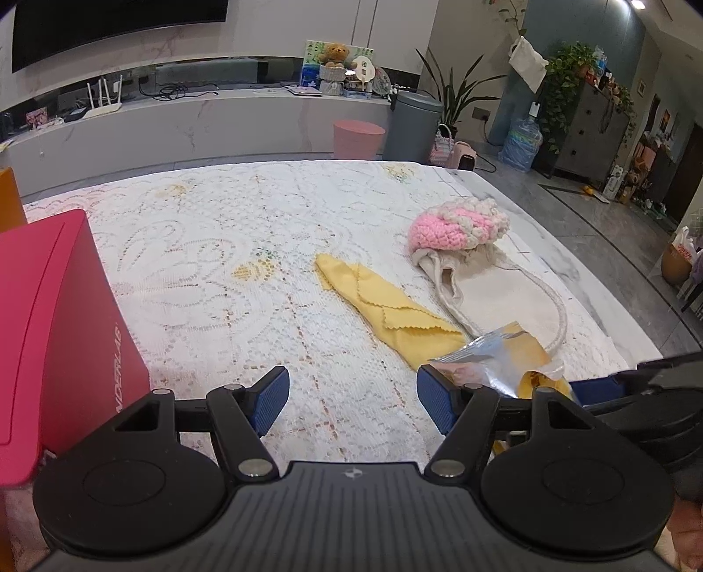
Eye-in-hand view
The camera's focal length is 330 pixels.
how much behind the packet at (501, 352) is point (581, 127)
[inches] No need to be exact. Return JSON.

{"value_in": 68}

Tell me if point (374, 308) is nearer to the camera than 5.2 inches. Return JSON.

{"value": false}

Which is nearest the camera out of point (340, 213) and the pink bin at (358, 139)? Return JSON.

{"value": "point (340, 213)"}

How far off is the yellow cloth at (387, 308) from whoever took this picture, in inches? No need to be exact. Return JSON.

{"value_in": 9}

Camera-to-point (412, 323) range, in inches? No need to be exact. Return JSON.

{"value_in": 9}

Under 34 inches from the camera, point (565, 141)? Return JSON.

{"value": false}

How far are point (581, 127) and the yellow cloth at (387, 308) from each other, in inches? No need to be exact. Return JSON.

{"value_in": 110}

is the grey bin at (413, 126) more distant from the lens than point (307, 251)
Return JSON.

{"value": true}

